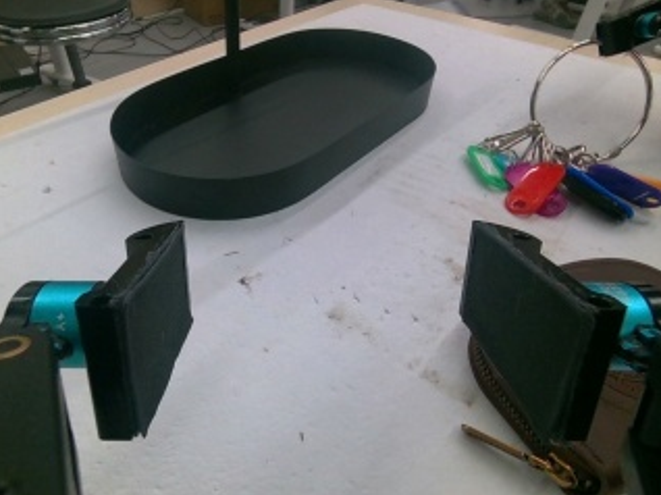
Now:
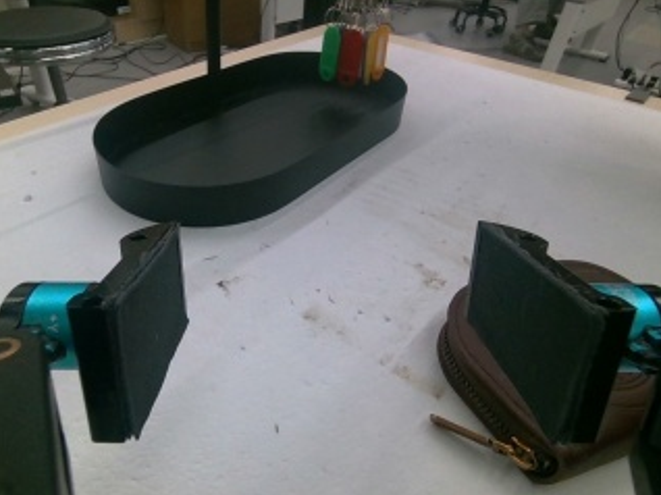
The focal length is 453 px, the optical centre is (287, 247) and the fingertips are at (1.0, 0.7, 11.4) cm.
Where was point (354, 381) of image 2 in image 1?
[381, 386]
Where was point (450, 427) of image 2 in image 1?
[482, 438]
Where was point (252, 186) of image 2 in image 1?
[272, 176]
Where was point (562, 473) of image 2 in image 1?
[605, 493]
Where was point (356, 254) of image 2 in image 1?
[382, 249]
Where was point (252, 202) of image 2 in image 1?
[273, 194]
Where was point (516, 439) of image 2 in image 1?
[555, 456]
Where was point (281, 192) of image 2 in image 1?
[304, 182]
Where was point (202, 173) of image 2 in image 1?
[221, 162]
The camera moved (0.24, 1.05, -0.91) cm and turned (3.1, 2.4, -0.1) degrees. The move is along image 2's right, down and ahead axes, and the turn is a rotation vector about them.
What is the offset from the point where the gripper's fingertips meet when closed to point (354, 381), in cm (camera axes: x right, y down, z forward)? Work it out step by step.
Same point in image 1: (381, 386)
Lens distortion: small
Corrected for the turn = (381, 386) rotated by (-3.1, -2.4, 0.1) degrees = (363, 412)
Shift in y = 412 - 381 = 31 px
Pixels from centre = 412 - 247 = 165 px
Depth = (focal length × move down - pixels from centre × move ahead) / shift = (453 × 1.05 - 165 × (-0.91)) / 31 = (475.65 - (-150.15)) / 31 = 625.8 / 31 = 20.2 cm
Right of the camera = (x - centre x) × depth / focal length = (354 - 287) × 20.2 / 453 = 3.0 cm
Down from the camera = (y - centre y) × depth / focal length = (381 - 247) × 20.2 / 453 = 6.0 cm
Offset = (right, down, depth) - fingertips = (3.0, 6.0, 20.2) - (1.0, 0.7, 11.4) = (2.0, 5.3, 8.8) cm
If I closed now, would that point be between the fingertips? no
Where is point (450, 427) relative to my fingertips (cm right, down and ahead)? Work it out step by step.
Same point in image 1: (482, 438)
Lens distortion: small
Corrected for the turn = (482, 438) rotated by (-3.1, -2.4, 0.1) degrees = (464, 464)
Shift in y = 464 - 427 = 37 px
Pixels from centre = 464 - 247 = 217 px
Depth = (focal length × move down - pixels from centre × move ahead) / shift = (453 × 1.05 - 217 × (-0.91)) / 37 = (475.65 - (-197.47)) / 37 = 673.12 / 37 = 18.2 cm
Right of the camera = (x - centre x) × depth / focal length = (450 - 287) × 18.2 / 453 = 6.5 cm
Down from the camera = (y - centre y) × depth / focal length = (427 - 247) × 18.2 / 453 = 7.2 cm
Offset = (right, down, depth) - fingertips = (6.5, 7.2, 18.2) - (1.0, 0.7, 11.4) = (5.5, 6.5, 6.8) cm
If I closed now, would that point be between the fingertips? no
